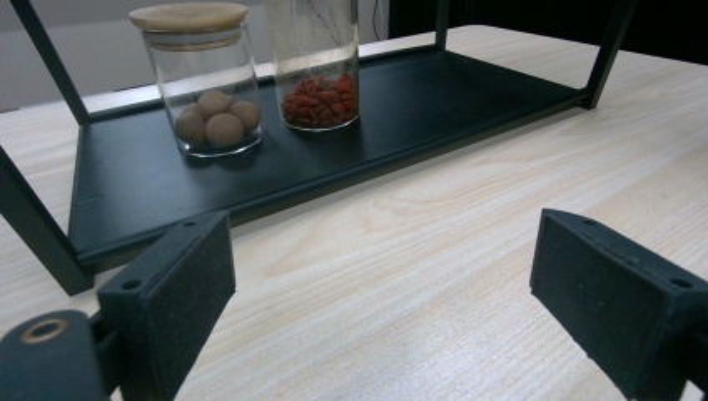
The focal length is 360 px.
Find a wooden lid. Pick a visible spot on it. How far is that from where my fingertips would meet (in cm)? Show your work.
Where the fingertips would meet: pixel (386, 221), depth ≈ 11.2 cm
Wooden lid: pixel (187, 17), depth ≈ 20.4 cm
Ahead = object depth − fingertip depth = 20.4 − 11.2 = 9.2 cm
Right of the fingertips ≈ -10.4 cm
Down from the fingertips ≈ -11.0 cm
Total distance = √(ahead² + right² + down²) = √(9.2² + (-10.4)² + (-11.0)²) = 17.7 cm
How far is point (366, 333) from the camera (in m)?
0.15
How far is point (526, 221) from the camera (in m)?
0.20
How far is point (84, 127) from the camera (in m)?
0.29
